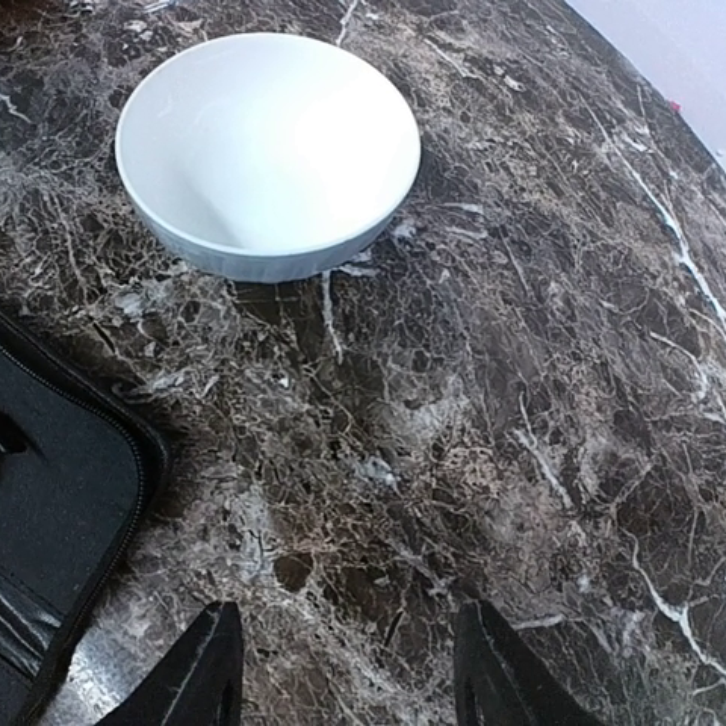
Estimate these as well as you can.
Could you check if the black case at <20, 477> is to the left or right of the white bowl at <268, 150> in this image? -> left
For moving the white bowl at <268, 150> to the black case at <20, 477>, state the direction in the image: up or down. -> down
